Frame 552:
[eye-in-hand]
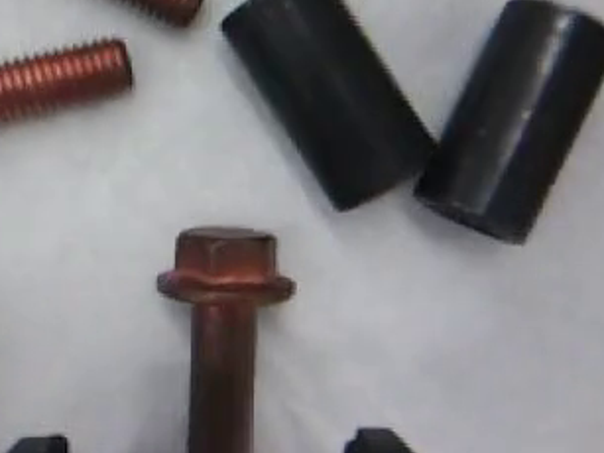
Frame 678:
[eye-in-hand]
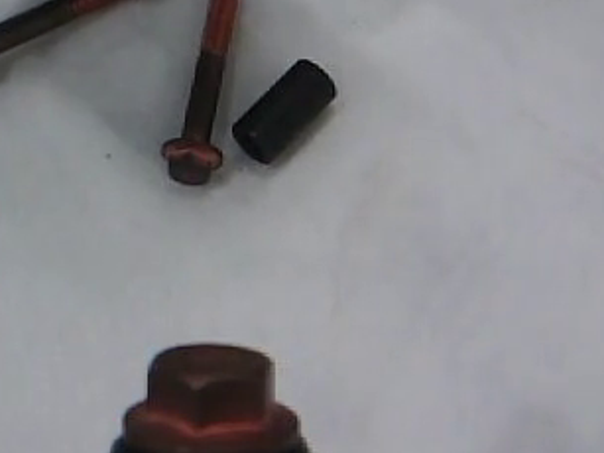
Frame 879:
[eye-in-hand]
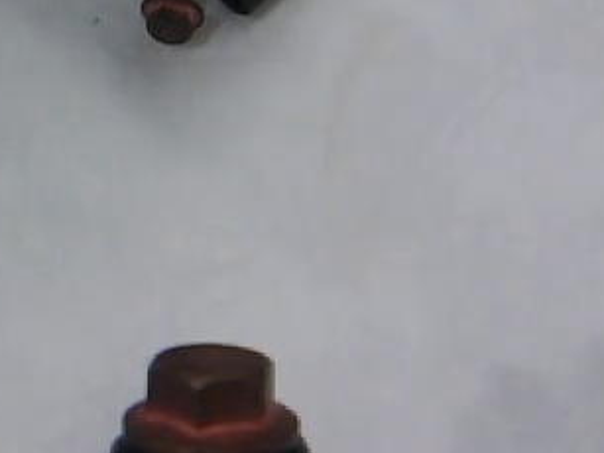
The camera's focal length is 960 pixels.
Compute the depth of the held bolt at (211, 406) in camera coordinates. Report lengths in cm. 9.7cm
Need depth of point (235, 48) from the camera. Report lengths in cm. 28.1cm
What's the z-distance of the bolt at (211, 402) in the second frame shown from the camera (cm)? 9.9cm
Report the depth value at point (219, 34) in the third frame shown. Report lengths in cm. 28.2cm
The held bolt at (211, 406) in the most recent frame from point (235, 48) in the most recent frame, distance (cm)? 19.7cm
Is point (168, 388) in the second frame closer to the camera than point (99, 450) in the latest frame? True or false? true
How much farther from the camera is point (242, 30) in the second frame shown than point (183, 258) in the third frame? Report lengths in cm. 4.1cm
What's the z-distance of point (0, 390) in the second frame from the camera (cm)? 26.9cm
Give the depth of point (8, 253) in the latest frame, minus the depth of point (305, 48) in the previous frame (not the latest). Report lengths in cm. -4.1cm
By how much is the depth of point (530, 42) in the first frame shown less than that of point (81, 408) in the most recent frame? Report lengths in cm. 11.7cm
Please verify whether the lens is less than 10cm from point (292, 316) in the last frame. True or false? false
